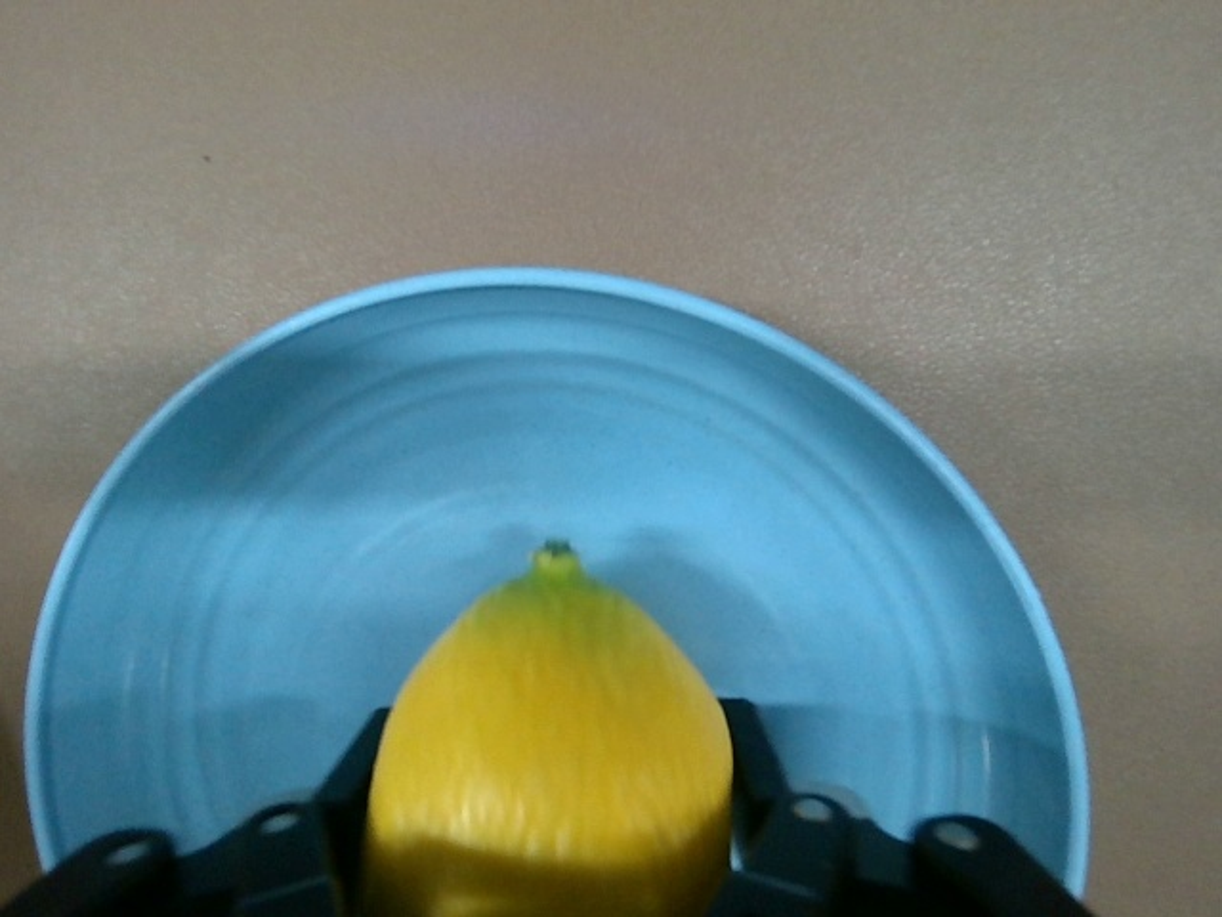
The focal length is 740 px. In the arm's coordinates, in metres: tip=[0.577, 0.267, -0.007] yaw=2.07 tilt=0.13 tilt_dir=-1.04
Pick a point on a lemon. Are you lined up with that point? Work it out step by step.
Lemon: pixel (554, 759)
Where the gripper would land: (566, 730)
Error right in the image ≈ 0.010 m
Error up in the image ≈ 0.027 m, ignoring height (the point only appears below the landing spot because of the viewpoint)
Image right, in the arm's axes = (cos(yaw), sin(yaw)) = (cos(2.07), sin(2.07)) = (-0.479, 0.878)
Image up, in the arm's axes = (-sin(yaw), cos(yaw)) = (-0.878, -0.479)
Move = error right · image right + error up · image up = 0.010 · (-0.479, 0.878) + 0.027 · (-0.878, -0.479) = (-0.028, -0.004) m
Goal = tip + move = (0.577, 0.267) + (-0.028, -0.004) = (0.549, 0.263) m
Distance to move = √((-0.028)² + (-0.004)²) = 0.028 m
Lined up (within 0.02 m)? 0.028 ≥ 0.02, so no
